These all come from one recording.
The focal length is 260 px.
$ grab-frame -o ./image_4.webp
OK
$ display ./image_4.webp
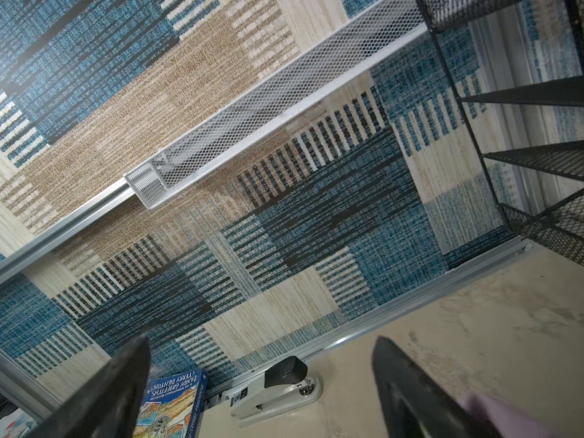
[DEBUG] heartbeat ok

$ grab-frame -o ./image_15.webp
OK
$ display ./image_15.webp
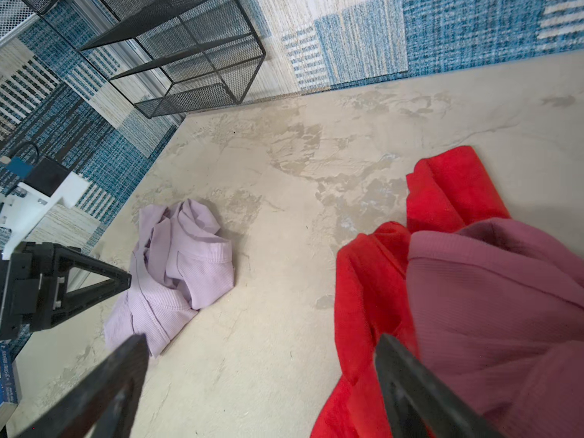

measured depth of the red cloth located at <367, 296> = 0.17 m
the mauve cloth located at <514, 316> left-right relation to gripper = right
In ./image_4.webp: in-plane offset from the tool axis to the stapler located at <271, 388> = right by 0.02 m and down by 0.32 m
